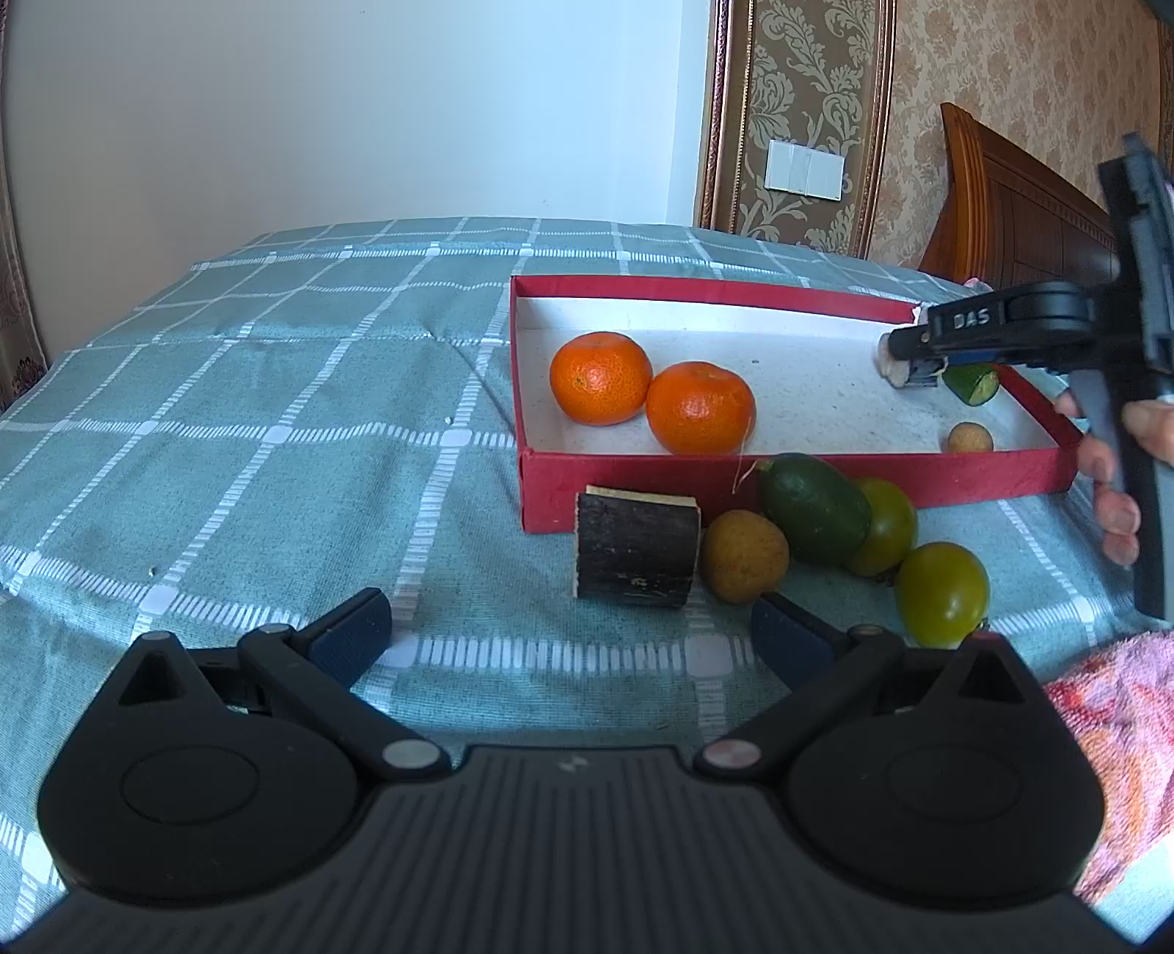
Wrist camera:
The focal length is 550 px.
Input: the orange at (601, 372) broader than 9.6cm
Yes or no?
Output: No.
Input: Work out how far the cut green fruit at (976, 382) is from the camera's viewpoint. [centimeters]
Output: 27.4
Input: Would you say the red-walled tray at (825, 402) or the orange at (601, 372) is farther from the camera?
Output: red-walled tray
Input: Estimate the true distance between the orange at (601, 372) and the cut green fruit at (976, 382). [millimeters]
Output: 251
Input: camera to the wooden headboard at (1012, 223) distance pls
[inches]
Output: 35.4
